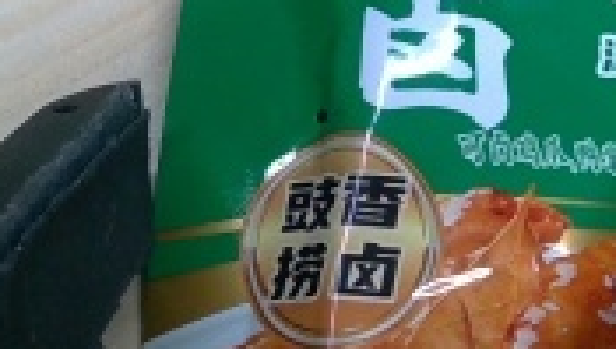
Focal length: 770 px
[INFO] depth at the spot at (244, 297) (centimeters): 10.1
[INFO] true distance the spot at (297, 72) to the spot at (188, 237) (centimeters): 3.1
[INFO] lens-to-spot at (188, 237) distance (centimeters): 9.4
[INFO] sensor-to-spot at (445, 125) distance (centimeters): 10.6
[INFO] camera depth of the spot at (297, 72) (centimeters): 11.2
